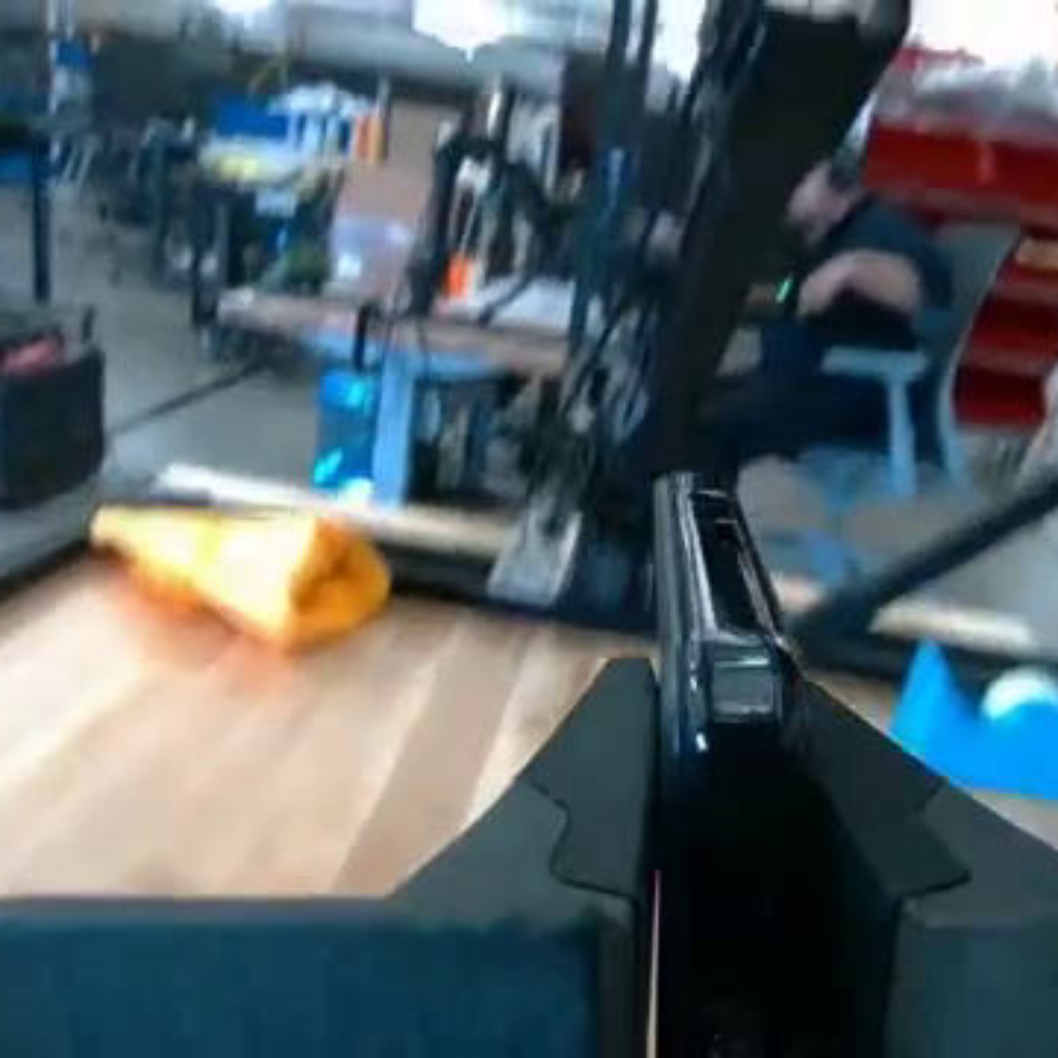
What is the maximum extent of the cloth at [286, 571]? Reply in plain English.
The span of the cloth at [286, 571] along its longest direction is 16.6 centimeters.
From this vantage point, how far off is the cloth at [286, 571]? Reply in plain English.
Measured from the camera, the cloth at [286, 571] is 60.0 centimeters away.
